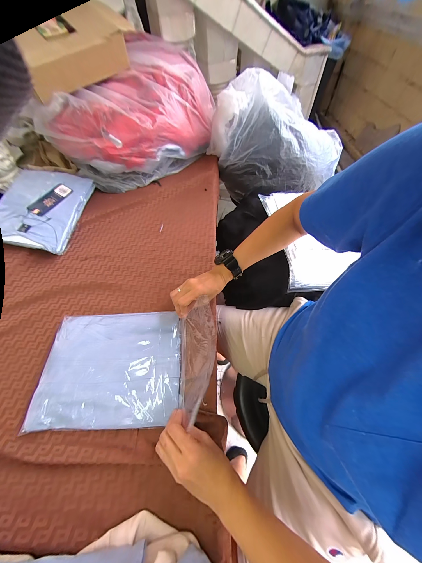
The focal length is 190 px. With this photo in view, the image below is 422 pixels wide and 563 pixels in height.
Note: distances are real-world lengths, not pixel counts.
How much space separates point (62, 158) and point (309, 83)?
3.603ft

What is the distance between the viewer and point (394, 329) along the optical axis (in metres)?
0.195

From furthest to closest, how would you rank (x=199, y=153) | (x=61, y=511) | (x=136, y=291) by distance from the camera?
(x=199, y=153)
(x=136, y=291)
(x=61, y=511)

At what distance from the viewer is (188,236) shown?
1.891ft

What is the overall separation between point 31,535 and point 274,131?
1.025m

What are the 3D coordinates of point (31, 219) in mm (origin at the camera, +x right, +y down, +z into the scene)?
(-498, -171, 525)

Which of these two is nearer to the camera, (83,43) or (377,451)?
(377,451)

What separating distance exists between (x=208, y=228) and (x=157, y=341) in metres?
0.362

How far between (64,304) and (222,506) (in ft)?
1.659

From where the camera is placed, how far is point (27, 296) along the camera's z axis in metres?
0.479

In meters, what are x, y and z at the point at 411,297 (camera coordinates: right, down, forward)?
(0.190, 0.016, 0.179)

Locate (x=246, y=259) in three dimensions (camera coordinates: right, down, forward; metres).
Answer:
(0.078, -0.049, 0.420)

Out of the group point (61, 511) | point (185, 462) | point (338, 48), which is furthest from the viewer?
point (338, 48)

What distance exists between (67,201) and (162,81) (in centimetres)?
44.5

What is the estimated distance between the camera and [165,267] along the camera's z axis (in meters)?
0.521

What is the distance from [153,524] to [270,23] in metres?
1.379

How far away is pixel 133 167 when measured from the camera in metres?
0.590

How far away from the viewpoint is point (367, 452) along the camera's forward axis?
0.195 meters

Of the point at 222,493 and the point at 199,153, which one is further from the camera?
the point at 199,153

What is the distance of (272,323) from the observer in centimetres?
49.9

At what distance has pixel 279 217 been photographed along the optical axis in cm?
39.1

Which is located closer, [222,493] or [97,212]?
[222,493]

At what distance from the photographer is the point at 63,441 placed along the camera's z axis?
0.335m
